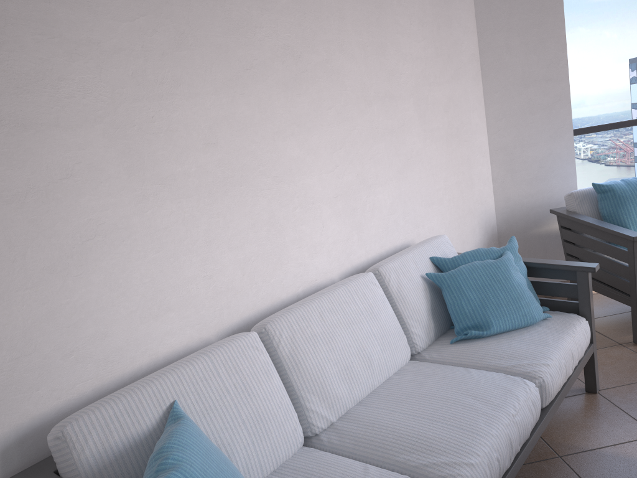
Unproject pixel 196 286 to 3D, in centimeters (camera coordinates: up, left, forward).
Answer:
(-15, 39, 178)

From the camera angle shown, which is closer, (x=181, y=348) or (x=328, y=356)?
(x=181, y=348)

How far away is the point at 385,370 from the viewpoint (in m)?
2.04

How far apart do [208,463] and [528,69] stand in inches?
128

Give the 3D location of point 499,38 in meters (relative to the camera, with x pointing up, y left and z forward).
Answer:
(1.27, -1.15, 3.51)

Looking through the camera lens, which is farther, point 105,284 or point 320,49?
point 320,49

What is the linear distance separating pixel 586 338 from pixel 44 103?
2188 mm

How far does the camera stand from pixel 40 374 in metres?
1.40

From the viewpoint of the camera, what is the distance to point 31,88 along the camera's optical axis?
139 cm

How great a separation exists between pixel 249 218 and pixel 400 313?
76 cm

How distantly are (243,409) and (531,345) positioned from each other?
119 centimetres

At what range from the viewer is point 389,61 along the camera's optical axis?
2693 millimetres

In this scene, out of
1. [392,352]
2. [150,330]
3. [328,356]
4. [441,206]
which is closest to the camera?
[150,330]

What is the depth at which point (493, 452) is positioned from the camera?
158cm

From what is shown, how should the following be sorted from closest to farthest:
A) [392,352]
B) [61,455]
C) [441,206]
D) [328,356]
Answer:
[61,455]
[328,356]
[392,352]
[441,206]

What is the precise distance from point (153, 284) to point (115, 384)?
30 cm

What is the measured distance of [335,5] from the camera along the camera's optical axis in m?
2.36

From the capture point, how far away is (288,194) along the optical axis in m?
2.13

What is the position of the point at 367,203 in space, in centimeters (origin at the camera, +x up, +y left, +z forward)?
(16, -23, 254)

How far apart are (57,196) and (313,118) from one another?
111cm

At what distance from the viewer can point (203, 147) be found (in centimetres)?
181

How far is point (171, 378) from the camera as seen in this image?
1.48m

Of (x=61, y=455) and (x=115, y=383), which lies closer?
(x=61, y=455)
